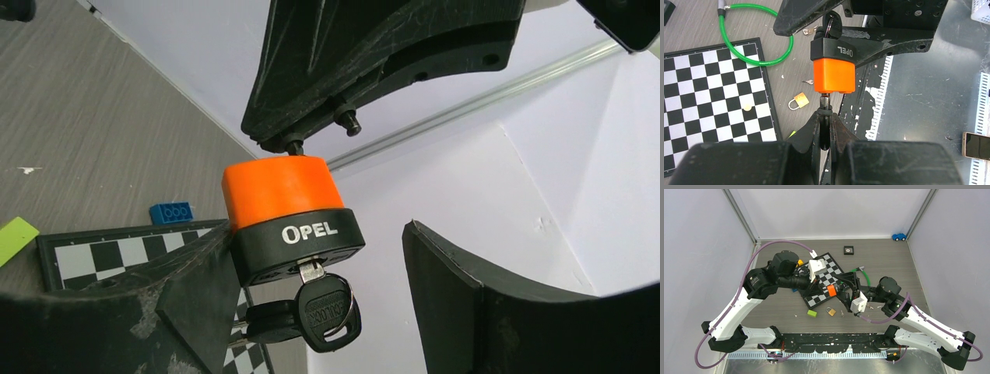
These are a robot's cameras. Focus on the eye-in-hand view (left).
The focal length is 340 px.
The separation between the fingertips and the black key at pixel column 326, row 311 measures 4.4 cm.
